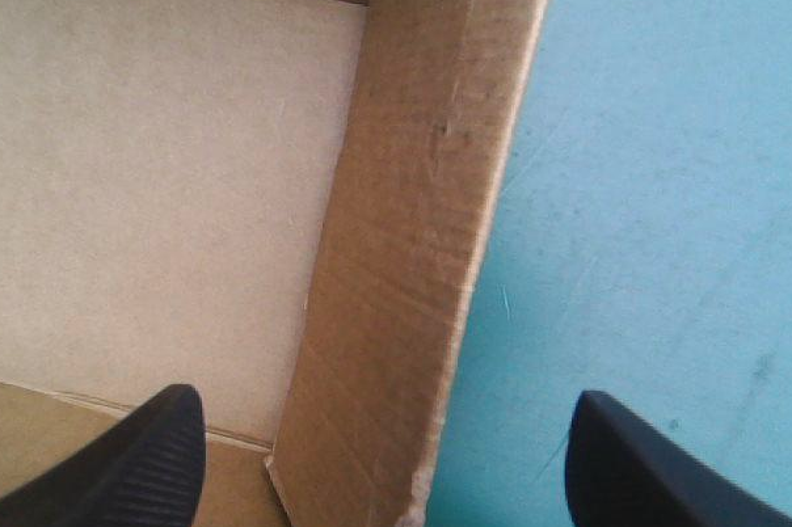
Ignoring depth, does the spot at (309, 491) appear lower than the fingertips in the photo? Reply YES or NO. YES
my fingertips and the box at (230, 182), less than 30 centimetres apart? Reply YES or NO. YES
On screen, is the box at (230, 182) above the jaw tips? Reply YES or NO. YES
